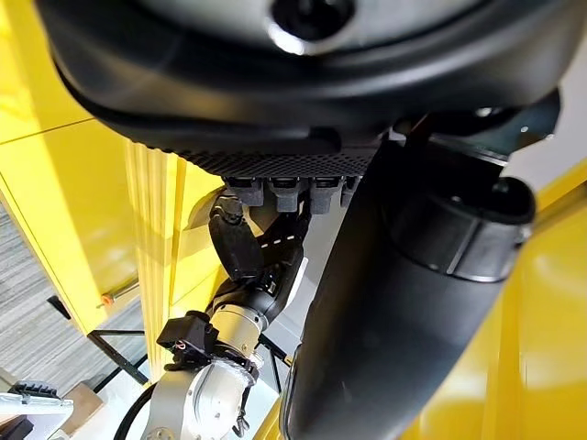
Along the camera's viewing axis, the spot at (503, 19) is 3.8 centimeters out.
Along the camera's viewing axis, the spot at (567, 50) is 4.2 centimeters out.
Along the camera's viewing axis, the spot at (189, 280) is 40.2 centimeters out.
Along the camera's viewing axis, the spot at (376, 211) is 6.5 centimeters out.
